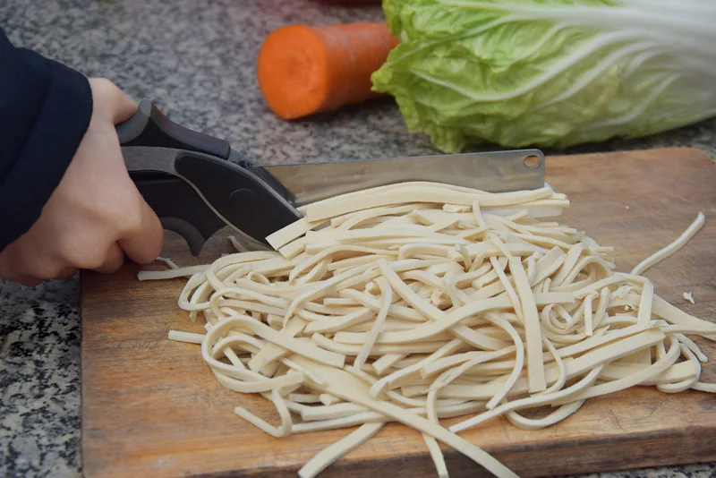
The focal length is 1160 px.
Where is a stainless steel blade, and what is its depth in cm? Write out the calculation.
Position in the image: (412, 168)
Opposite edges: (251, 166), (543, 166)
Span in pixels = 543 - 251 = 292 px
Physical span ~ 12.5 cm
Distance from the camera = focal length * physical span / span in pixels = 1160 * 12.5 / 292 = 49.7 cm
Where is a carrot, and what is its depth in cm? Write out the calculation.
Position in the image: (321, 65)
Opposite edges: (259, 85), (396, 42)
Span in pixels = sqrt((396 - 259)**2 + (85 - 42)**2) = 144 px
Physical span ~ 7.7 cm
Distance from the camera = focal length * physical span / span in pixels = 1160 * 7.7 / 144 = 62.0 cm
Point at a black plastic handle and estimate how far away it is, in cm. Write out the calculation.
Position in the image: (200, 182)
Opposite edges: (117, 126), (273, 232)
Span in pixels = sqrt((273 - 117)**2 + (232 - 126)**2) = 189 px
Physical span ~ 7.5 cm
Distance from the camera = focal length * physical span / span in pixels = 1160 * 7.5 / 189 = 46.0 cm
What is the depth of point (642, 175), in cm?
55.7
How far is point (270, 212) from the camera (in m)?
0.472
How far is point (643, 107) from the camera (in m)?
0.598
